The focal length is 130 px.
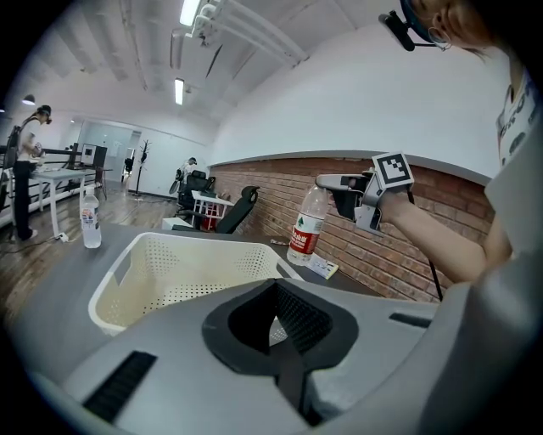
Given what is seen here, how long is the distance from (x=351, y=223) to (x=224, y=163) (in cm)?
262.2

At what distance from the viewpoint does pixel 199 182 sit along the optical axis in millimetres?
2787

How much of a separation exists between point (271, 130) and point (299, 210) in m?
0.914

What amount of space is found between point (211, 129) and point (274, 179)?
418.6 cm

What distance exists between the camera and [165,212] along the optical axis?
8.305 ft

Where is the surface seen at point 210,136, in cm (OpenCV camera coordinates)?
(-216.0, -277.9, 380.4)

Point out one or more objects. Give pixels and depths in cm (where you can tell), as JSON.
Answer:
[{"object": "box", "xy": [128, 271]}, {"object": "bottle", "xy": [305, 229], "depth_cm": 29.2}]

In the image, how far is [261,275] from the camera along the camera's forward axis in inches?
15.80

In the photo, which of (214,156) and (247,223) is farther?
(214,156)

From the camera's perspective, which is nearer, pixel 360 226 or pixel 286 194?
pixel 360 226

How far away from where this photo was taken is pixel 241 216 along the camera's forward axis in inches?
42.13

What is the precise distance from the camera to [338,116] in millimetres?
660

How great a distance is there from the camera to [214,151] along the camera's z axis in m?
3.407

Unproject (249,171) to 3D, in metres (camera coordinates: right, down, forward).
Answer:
(-0.323, -0.630, 1.730)

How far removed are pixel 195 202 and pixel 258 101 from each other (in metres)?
2.066

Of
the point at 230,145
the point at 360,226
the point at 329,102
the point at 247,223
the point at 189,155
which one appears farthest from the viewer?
the point at 189,155

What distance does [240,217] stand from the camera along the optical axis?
1066 millimetres

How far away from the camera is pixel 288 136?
1006mm
